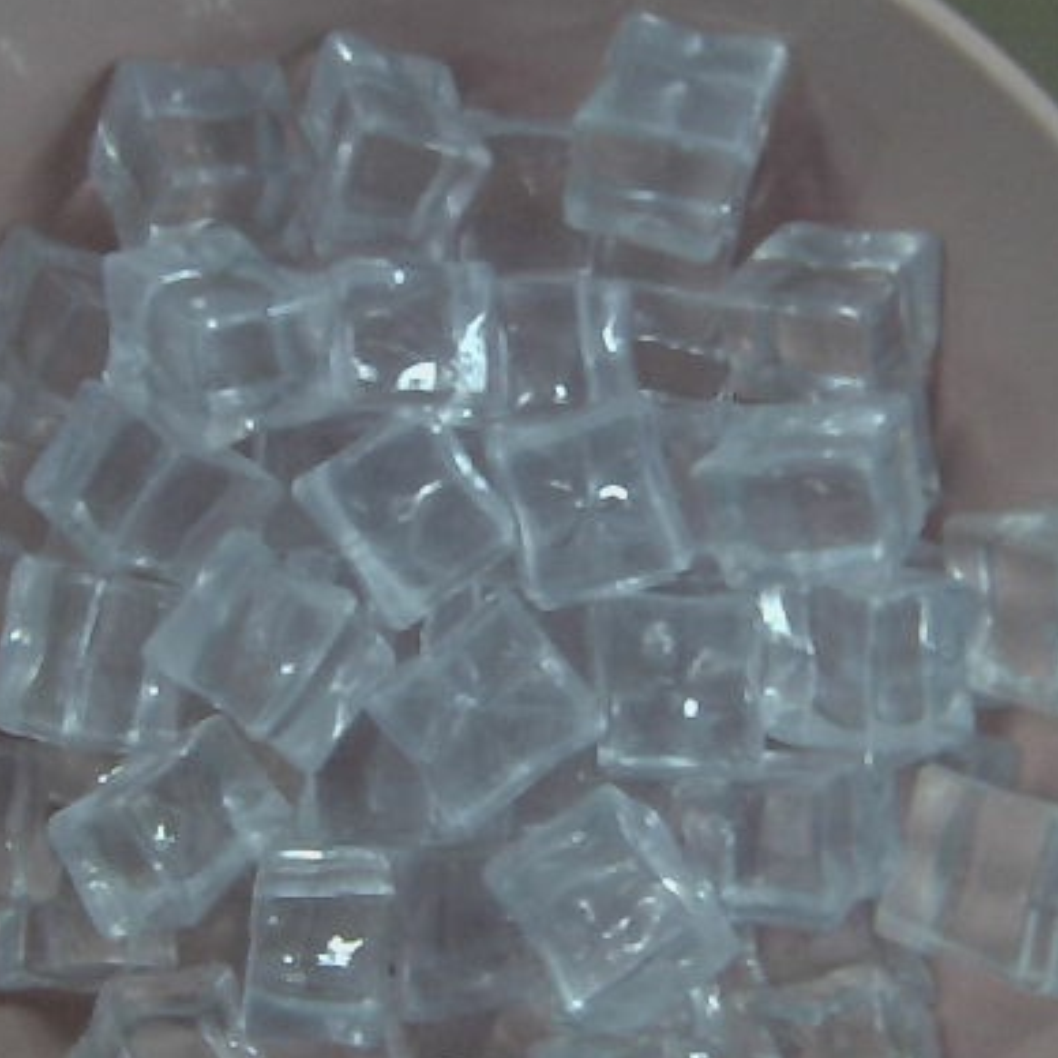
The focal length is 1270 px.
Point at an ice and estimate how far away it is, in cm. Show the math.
Pixel: (999, 884)
Edge pixels: (976, 960), (1028, 796)
Apparent span = sqrt((1028 - 976)^2 + (960 - 796)^2) = 172 px
True span: about 2.3 cm
Depth = focal length * true span / apparent span = 1270 * 2.3 / 172 = 17.0 cm
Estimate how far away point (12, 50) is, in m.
0.15
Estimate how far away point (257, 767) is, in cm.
17.4
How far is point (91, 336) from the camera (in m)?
0.17
